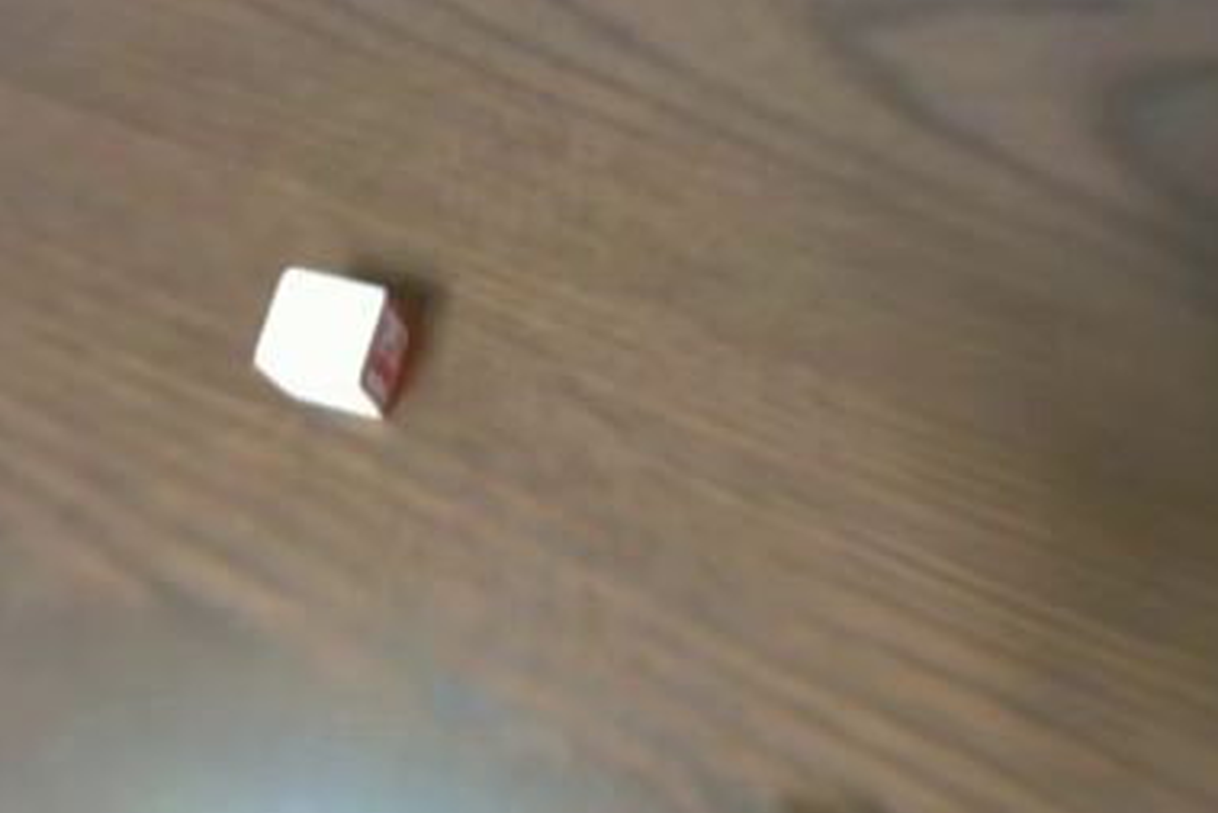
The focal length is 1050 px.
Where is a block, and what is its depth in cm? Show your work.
Location: (335, 332)
Endpoints: (266, 324), (406, 359)
Apparent span = sqrt((406 - 266)**2 + (359 - 324)**2) = 144 px
Actual span ~ 4.0 cm
Depth = focal length * actual span / apparent span = 1050 * 4.0 / 144 = 29.2 cm
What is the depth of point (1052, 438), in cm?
30.6
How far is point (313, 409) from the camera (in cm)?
32.0
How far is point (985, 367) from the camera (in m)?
0.311
